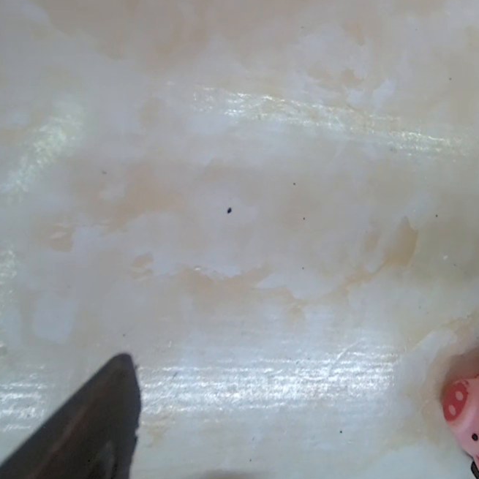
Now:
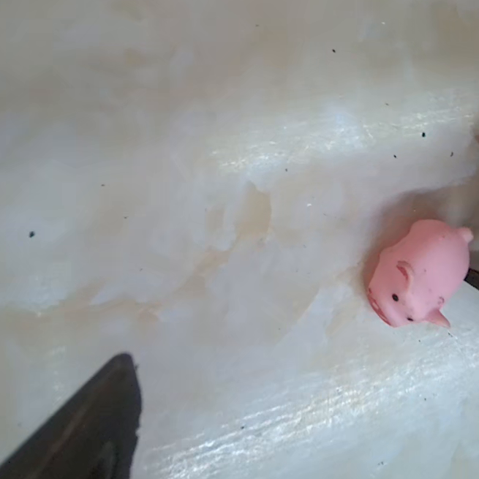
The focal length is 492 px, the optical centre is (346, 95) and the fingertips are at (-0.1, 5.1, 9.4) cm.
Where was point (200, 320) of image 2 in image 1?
[335, 327]
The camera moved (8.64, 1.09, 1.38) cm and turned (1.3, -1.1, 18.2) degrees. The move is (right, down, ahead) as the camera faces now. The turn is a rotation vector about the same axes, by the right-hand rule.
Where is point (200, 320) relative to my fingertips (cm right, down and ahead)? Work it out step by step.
Match in image 1: (335, 327)
Lens distortion: small
Without the rotation = (335, 327) rotated by (-1.3, 1.1, -18.2) degrees = (420, 331)
Parallax in x = 420 - 200 = 220 px
Pixels from centre = 420 - 346 = 74 px
Depth = (focal length · move right - pixels from centre · move ahead) / parallax = (492 · 8.64 - 74 · 1.38) / 220 = (4250.88 - 102.12) / 220 = 4148.76 / 220 = 18.9 cm
Right of the camera ≈ -5.6 cm
Down from the camera ≈ 8.1 cm
From the fingertips = (right, down, depth) - fingertips = (-5.6, 8.1, 18.9) - (-0.1, 5.1, 9.4) = (-5.5, 3.0, 9.5) cm
If I closed now, would that point be between the fingertips? no
